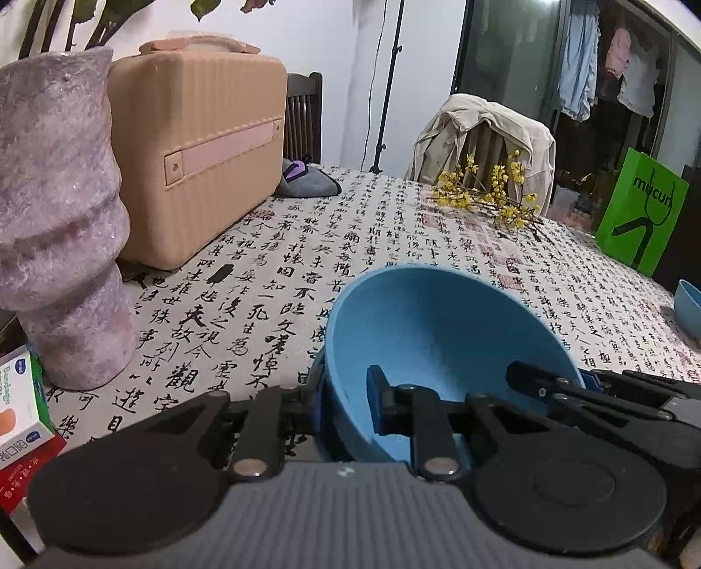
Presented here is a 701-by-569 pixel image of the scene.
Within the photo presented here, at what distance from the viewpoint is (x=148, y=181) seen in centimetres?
25.0

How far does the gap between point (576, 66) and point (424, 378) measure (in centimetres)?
304.2

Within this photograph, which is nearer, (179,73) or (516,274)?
(179,73)

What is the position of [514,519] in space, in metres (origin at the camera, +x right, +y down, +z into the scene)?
(0.029, 0.039, 0.040)

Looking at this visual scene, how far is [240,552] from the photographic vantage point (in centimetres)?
3.6

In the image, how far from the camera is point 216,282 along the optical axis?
344 millimetres

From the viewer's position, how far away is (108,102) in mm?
153

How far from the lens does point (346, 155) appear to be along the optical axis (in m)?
1.872

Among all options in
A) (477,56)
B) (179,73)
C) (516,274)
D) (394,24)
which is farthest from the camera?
(477,56)

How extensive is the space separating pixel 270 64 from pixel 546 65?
6.971 feet

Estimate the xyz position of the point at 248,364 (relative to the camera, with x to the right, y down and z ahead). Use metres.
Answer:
(-0.082, 0.061, 0.262)

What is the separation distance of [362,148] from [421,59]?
65.9cm

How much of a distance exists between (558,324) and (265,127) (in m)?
0.489

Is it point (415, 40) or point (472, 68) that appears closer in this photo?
point (415, 40)

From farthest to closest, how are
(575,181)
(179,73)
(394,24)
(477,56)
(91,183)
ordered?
(575,181) > (477,56) > (394,24) > (179,73) > (91,183)

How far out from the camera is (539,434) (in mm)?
64

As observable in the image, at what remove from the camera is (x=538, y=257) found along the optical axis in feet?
1.705

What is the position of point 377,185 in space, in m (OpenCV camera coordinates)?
(0.066, -0.228, 0.679)

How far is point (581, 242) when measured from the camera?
25.51 inches

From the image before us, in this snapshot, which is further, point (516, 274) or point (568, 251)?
point (568, 251)

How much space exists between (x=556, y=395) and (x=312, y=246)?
0.347m

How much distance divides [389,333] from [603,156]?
4.035 m

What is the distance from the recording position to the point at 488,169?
49.10 inches
